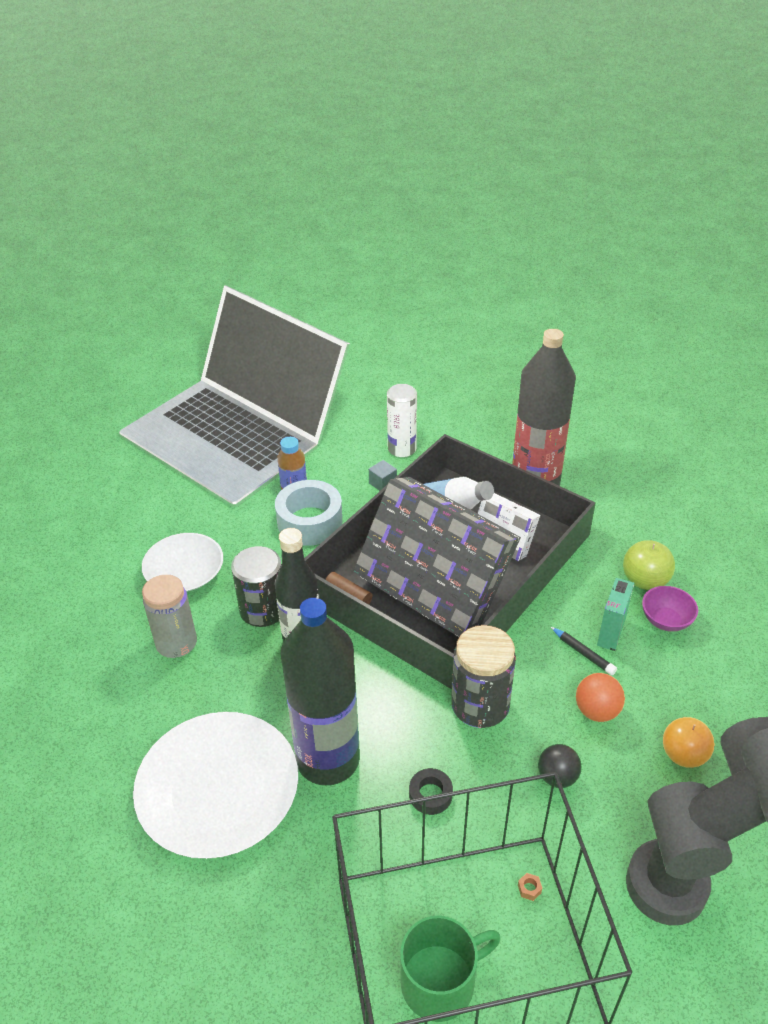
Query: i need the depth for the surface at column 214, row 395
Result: 6.2 feet.
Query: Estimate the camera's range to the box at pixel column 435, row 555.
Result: 4.7 feet.
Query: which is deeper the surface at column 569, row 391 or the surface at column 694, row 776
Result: The surface at column 569, row 391.
